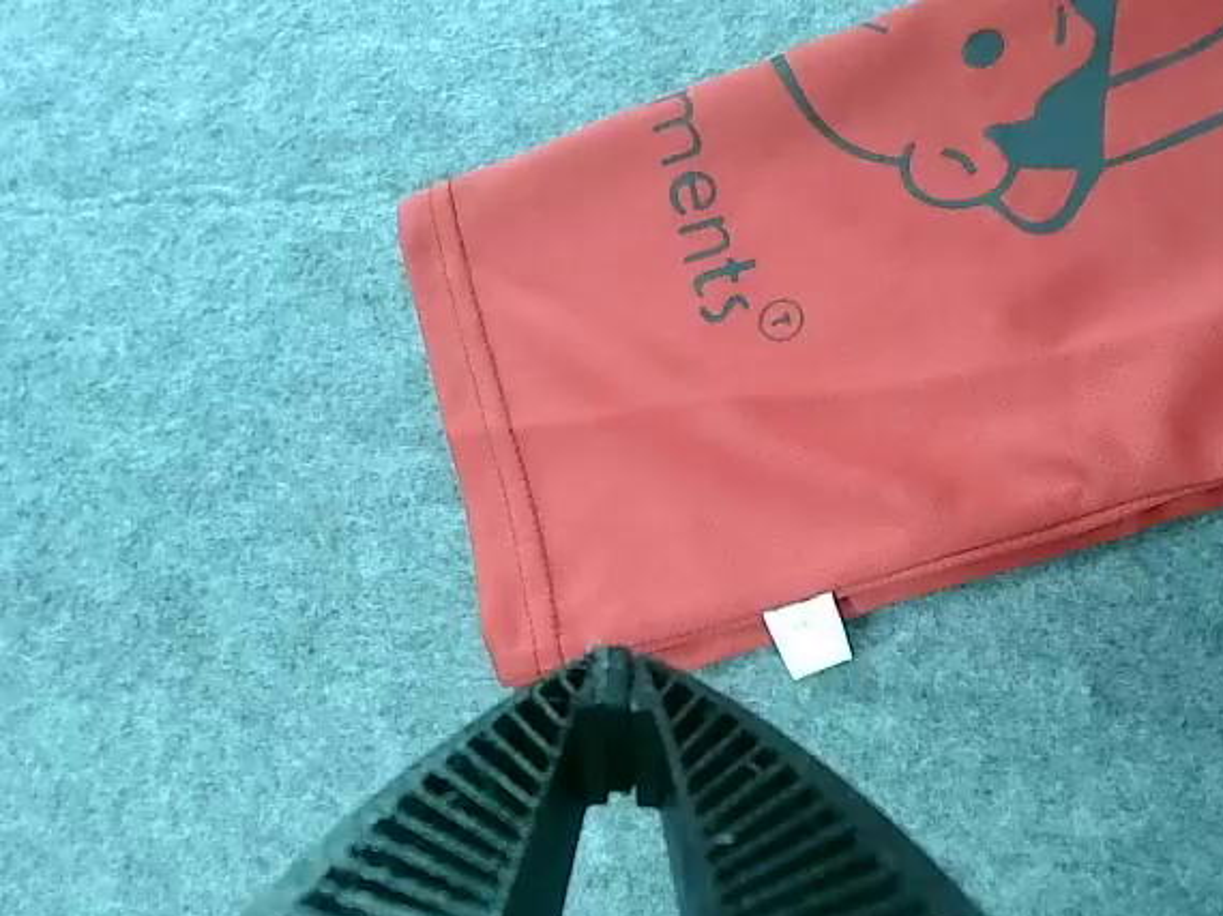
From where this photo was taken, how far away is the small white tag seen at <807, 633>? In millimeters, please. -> Its depth is about 232 millimeters.
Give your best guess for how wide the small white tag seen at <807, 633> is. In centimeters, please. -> Looks like 1.6 centimeters.
